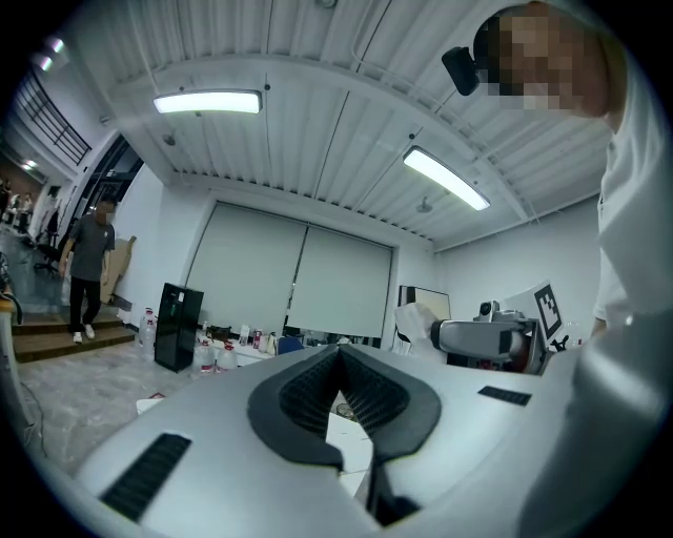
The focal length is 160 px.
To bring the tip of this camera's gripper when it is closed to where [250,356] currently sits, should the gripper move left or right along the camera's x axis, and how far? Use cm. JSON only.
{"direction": "left", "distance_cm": 129.9}

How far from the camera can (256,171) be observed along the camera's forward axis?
2125mm

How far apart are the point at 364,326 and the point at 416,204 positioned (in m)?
2.331

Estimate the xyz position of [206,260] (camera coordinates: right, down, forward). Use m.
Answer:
(-2.233, -0.118, 2.261)

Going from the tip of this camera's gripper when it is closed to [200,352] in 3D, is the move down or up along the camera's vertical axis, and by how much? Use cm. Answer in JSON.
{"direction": "down", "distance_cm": 95.9}

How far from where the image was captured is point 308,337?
2.579 m

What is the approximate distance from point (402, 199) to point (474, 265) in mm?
1931

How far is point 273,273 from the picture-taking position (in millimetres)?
2572

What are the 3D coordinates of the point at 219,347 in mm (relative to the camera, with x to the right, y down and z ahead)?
(-1680, 1146, 1807)

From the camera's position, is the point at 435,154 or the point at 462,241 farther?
the point at 462,241

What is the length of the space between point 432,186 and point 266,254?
9.142ft

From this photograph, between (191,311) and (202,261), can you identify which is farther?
(202,261)

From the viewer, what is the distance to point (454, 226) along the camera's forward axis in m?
2.608

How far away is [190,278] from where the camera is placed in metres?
2.116

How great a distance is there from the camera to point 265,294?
2474 millimetres

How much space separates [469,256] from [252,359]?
4.251m

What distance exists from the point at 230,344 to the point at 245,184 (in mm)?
2557

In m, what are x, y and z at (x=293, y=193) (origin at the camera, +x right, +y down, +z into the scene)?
(-0.767, -1.292, 2.600)

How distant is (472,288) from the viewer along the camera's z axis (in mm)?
2435

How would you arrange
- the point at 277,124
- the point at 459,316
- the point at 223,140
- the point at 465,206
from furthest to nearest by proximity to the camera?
the point at 459,316, the point at 465,206, the point at 223,140, the point at 277,124

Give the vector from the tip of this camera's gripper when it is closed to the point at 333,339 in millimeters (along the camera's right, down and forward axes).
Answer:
(-73, 1257, 2581)

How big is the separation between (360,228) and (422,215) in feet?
3.787

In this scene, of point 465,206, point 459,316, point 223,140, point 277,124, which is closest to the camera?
point 277,124

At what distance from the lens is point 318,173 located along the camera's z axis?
2069mm

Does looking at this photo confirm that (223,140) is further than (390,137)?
Yes

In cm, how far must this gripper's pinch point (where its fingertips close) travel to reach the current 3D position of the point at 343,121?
189.6

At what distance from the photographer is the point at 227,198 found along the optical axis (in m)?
2.384
